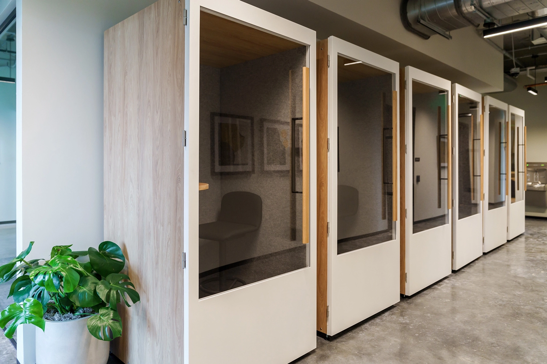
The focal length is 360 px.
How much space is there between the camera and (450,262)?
423 centimetres

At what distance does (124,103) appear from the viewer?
86.7 inches

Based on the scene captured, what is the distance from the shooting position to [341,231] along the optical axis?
108 inches

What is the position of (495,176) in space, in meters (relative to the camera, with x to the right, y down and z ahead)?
(3.30, -0.08, 5.41)

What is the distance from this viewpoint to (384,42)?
3766 mm

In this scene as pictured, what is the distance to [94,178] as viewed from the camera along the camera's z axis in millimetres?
2428

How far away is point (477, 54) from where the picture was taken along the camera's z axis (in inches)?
213

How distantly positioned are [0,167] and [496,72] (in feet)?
22.5

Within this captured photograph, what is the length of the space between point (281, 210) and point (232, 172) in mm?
468

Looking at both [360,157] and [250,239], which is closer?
[250,239]

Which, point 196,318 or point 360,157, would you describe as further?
point 360,157

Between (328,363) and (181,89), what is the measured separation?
6.25ft

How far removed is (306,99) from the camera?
237 centimetres

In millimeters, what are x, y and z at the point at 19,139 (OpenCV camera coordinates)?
(-1484, -247, 2127)

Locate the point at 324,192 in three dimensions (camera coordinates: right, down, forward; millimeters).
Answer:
(370, 74, 2645)

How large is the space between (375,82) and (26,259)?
2802 mm

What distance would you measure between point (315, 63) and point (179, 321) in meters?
1.78

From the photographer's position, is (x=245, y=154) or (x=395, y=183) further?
(x=395, y=183)

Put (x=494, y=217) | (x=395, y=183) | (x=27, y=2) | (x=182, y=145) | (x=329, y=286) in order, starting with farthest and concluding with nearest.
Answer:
(x=494, y=217), (x=395, y=183), (x=329, y=286), (x=27, y=2), (x=182, y=145)

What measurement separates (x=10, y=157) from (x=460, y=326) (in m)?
3.59

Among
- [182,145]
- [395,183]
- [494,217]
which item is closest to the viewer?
[182,145]

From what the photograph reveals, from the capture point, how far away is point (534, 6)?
12.2 feet

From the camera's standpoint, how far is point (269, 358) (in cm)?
218
